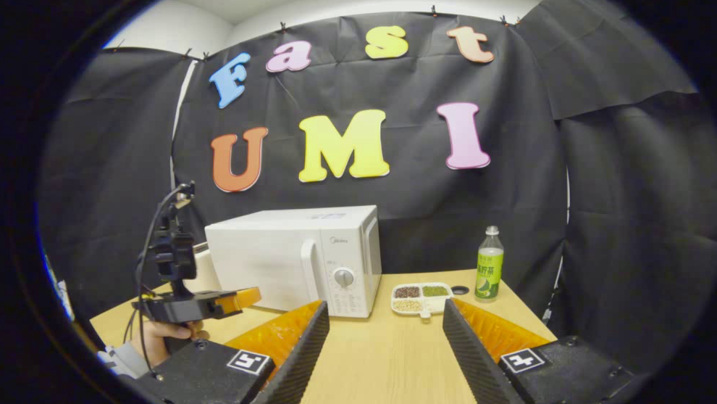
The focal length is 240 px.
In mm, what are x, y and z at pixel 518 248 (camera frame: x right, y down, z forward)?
(598, 193, 707)

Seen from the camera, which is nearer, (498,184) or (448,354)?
(448,354)

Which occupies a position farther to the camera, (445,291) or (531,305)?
(531,305)

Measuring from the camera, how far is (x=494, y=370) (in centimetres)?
5.6

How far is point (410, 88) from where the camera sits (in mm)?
783

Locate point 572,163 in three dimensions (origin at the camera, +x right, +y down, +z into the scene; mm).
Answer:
(783, -179, 573)

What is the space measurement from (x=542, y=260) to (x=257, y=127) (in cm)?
133.0

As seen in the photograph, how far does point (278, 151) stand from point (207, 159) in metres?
0.371

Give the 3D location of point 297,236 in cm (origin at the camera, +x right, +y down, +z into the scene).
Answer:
(-12.7, 7.8, 46.3)

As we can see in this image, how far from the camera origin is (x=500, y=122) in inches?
27.87

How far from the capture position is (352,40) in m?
0.822

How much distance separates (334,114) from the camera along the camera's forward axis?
84.2 centimetres

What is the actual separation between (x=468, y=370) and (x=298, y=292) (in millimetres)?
469

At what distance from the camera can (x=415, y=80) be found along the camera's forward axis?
77.7 centimetres

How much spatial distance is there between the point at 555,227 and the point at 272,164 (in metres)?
1.161

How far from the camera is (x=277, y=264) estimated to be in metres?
0.478

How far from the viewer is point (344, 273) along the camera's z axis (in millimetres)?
447

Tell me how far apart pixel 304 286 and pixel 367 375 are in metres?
0.259

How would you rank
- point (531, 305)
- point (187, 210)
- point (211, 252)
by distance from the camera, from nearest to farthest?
point (211, 252)
point (531, 305)
point (187, 210)

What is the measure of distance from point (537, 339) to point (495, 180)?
0.784 m

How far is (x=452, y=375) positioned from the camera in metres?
0.244

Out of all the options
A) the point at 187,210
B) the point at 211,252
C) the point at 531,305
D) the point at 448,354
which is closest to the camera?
the point at 448,354

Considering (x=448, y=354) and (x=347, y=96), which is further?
(x=347, y=96)
